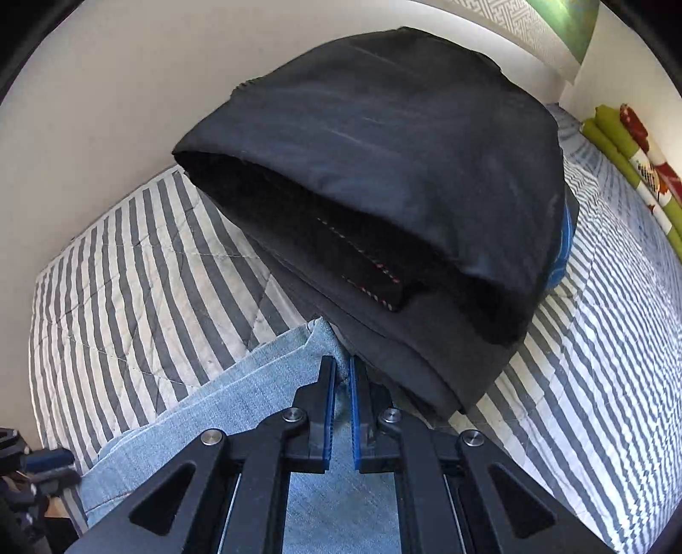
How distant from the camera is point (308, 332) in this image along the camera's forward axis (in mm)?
147

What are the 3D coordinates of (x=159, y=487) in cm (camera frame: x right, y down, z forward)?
(-4.3, 4.6, 3.9)

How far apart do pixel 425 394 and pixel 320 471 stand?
0.217 ft

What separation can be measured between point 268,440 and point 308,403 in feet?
0.08

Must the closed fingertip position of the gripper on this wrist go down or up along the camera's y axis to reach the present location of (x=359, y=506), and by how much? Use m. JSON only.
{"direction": "down", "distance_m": 0.073}

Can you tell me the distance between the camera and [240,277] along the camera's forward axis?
0.17 m

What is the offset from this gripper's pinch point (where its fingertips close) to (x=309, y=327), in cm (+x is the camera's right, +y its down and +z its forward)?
(-1.9, -1.9, 1.9)

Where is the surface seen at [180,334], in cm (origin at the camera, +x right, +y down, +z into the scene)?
(-10.3, 2.5, 14.5)

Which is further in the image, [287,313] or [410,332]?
[287,313]

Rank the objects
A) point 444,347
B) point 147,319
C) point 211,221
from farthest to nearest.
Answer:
point 211,221
point 147,319
point 444,347

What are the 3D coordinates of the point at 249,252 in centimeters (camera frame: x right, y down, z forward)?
(-6.6, -3.1, 18.1)

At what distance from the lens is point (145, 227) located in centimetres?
18.8

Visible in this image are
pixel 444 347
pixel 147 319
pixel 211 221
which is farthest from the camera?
pixel 211 221

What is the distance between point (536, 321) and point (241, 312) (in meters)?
0.21

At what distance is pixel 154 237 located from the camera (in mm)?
183

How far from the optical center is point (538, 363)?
14.7cm

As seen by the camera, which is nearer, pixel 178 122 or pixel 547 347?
pixel 547 347

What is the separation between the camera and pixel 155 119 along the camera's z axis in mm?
180

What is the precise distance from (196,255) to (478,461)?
205 millimetres

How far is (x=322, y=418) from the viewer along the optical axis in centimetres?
7.7

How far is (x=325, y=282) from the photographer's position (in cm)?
12.5

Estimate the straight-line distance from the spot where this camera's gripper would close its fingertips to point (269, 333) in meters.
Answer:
0.05

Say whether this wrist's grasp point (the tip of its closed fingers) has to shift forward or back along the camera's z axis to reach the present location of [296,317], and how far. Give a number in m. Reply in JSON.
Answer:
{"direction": "forward", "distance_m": 0.029}

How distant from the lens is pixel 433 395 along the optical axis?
10.8 cm

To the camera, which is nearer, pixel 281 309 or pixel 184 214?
pixel 281 309

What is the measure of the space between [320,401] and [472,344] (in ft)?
0.23
